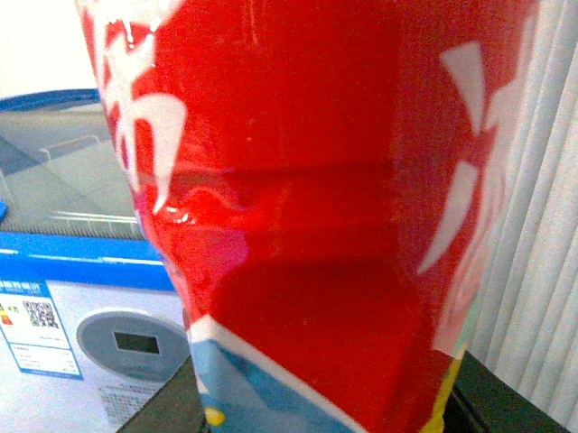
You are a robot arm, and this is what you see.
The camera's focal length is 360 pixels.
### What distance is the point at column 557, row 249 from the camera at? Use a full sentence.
Seen from the camera, the point at column 557, row 249 lies at a depth of 466 millimetres.

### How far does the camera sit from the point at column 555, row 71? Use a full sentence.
Seen from the camera, the point at column 555, row 71 lies at a depth of 429 millimetres.

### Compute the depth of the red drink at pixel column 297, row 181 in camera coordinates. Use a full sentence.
From where the picture was taken, the red drink at pixel column 297, row 181 is about 58 millimetres away.

